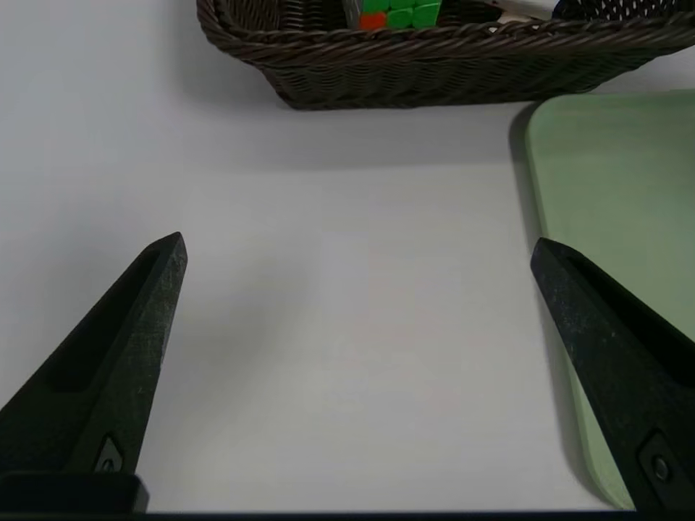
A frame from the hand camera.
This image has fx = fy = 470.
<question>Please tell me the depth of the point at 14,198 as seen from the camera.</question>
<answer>0.319 m.</answer>
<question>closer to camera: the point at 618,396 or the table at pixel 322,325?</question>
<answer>The point at 618,396.</answer>
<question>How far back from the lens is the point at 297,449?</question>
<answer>0.267 m.</answer>
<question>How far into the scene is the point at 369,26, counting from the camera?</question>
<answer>0.312 m.</answer>
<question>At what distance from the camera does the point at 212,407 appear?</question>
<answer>0.274 m.</answer>
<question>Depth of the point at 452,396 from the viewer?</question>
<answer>0.279 m.</answer>
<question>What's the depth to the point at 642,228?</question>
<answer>0.315 m.</answer>
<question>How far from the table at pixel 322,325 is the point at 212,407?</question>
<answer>0.082 m.</answer>
